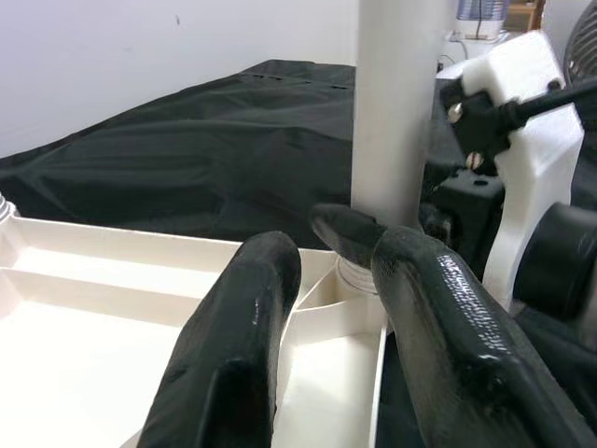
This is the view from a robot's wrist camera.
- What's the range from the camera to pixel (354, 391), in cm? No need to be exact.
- about 19cm
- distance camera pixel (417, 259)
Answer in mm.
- about 73mm
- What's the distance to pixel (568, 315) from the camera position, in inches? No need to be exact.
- about 6in
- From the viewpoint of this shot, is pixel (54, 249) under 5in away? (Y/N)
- N
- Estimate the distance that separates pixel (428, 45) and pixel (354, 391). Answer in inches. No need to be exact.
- about 6in
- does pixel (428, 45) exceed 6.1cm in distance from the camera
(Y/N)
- Y
